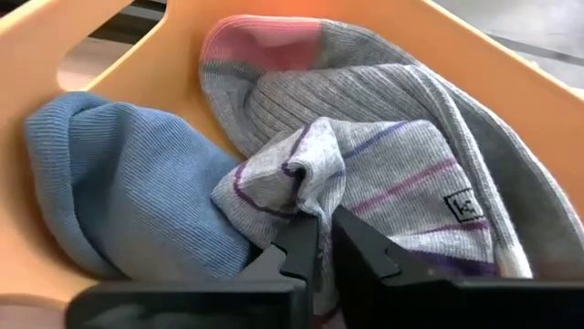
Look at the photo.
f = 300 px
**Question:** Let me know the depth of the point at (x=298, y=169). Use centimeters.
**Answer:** About 9.7 centimeters from the camera.

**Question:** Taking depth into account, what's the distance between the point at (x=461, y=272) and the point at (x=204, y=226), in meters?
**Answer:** Approximately 0.086 meters.

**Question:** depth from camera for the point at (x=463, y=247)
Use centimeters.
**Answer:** Looks like 9.8 centimeters.

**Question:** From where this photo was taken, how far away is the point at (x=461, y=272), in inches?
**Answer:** 3.8 inches from the camera.

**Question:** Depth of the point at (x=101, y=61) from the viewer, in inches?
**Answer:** I'd estimate 6.6 inches.

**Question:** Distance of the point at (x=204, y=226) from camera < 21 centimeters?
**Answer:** yes

